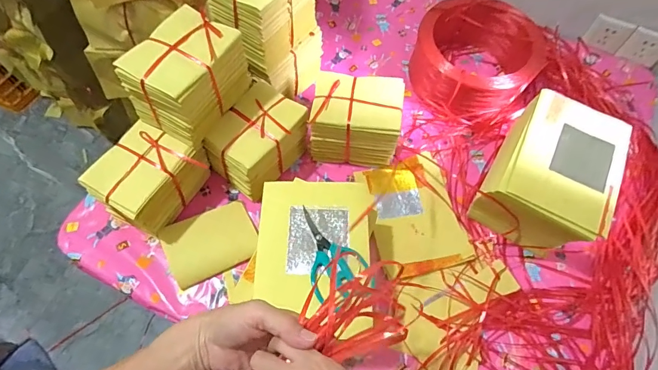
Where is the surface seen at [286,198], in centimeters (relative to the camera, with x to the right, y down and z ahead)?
(-6.4, 2.0, 57.3)

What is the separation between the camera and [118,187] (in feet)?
1.95

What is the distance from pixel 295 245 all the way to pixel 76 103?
52.74 inches

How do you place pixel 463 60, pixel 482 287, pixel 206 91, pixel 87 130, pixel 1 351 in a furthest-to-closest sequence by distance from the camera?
pixel 87 130 > pixel 1 351 > pixel 463 60 > pixel 482 287 > pixel 206 91

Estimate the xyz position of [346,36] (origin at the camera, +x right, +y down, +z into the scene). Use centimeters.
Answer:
(4.3, -37.3, 94.3)

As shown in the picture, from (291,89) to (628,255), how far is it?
72.1 cm

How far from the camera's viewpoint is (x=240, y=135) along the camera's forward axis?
2.125 feet

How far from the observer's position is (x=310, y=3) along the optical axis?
70.7 cm

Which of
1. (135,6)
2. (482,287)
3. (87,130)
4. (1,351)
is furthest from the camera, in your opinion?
(87,130)

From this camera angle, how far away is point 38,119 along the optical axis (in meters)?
1.63

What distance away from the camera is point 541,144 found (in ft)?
2.06

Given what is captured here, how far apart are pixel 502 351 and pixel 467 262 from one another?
0.15m

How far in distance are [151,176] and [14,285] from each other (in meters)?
1.21

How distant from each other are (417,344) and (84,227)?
63.5 centimetres

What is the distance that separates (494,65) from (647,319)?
0.61 m

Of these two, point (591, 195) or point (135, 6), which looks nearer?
point (591, 195)

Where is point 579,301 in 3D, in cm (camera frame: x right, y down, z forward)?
(44.2, 20.5, 66.3)

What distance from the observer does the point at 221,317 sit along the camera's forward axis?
0.33 m

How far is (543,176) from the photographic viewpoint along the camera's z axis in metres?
0.60

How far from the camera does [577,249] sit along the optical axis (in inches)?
28.01

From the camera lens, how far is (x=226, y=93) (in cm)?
63.5

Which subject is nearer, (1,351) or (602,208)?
(602,208)

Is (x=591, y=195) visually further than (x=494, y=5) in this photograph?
No
